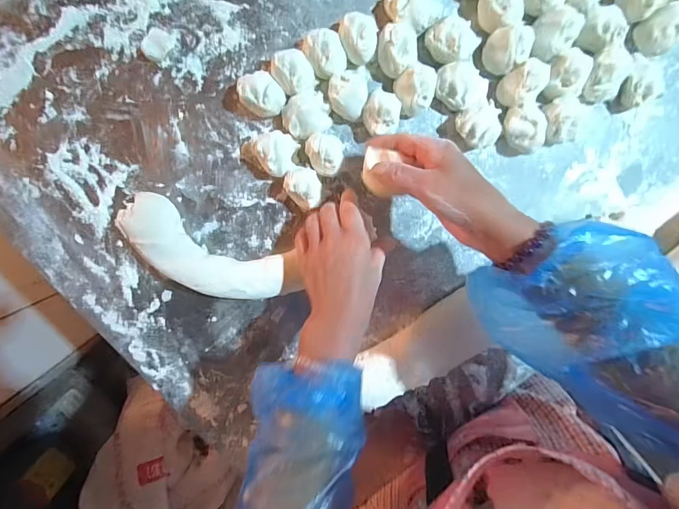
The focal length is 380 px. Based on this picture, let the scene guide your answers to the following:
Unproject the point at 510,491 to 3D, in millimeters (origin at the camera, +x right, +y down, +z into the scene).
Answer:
(124, 172, 301)

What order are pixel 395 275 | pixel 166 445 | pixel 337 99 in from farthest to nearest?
pixel 166 445 → pixel 395 275 → pixel 337 99

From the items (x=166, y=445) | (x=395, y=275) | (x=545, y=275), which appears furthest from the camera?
(x=166, y=445)

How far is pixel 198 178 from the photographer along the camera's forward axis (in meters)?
0.44

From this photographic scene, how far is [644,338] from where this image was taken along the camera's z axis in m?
0.27

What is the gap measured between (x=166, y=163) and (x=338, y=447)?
13.94 inches

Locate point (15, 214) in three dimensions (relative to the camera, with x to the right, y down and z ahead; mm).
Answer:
(-392, -49, 422)

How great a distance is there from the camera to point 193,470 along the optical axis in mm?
991

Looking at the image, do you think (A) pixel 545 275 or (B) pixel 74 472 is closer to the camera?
(A) pixel 545 275

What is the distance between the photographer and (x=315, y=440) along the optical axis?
31.6 cm

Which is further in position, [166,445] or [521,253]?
[166,445]

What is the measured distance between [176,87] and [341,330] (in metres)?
0.33

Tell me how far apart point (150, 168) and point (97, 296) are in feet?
0.58

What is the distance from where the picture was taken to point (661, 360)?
270mm

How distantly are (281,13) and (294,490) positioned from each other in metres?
0.47

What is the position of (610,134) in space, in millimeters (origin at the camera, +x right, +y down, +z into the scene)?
(321, -146, 464)

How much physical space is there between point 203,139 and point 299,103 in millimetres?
125

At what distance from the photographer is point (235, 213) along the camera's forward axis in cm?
44.8

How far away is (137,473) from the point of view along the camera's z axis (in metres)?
0.91

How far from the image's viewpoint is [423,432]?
526mm

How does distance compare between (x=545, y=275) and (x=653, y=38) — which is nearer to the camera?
(x=545, y=275)

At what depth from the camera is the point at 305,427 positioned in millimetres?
318

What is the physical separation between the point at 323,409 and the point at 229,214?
248 mm
